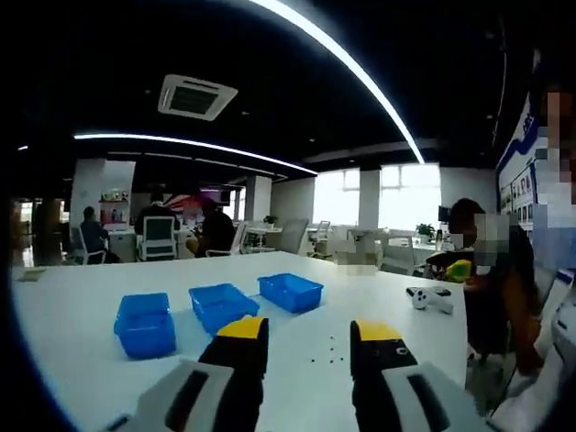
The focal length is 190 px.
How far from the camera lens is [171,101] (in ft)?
5.981

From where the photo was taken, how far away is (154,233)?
6.652 feet

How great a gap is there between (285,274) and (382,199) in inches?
184.08

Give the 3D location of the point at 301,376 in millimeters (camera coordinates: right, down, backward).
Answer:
(14, 237, -215)

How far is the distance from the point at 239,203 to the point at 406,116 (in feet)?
17.096

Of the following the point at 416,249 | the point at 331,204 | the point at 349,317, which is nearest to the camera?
the point at 349,317

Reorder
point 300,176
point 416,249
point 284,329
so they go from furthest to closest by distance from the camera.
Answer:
1. point 300,176
2. point 416,249
3. point 284,329

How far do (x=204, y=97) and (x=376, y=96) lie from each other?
6.868 ft

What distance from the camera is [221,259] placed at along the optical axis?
3.359 feet

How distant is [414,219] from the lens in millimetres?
3943

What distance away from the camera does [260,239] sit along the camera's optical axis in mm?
4478

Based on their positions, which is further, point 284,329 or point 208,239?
point 208,239

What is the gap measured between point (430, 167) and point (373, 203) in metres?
1.814

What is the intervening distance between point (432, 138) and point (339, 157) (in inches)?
89.61

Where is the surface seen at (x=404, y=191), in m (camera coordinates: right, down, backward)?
(2.869, -0.677, -4.156)

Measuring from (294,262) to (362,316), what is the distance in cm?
64.3

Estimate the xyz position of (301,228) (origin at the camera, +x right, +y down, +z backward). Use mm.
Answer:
(115, 112, -1675)

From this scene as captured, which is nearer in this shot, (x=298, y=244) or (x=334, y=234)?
(x=298, y=244)

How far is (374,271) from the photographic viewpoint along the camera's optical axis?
845mm

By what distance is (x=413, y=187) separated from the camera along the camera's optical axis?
4017mm

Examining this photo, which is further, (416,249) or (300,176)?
(300,176)

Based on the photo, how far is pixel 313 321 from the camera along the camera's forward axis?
1.302ft

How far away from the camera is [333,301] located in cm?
51.3
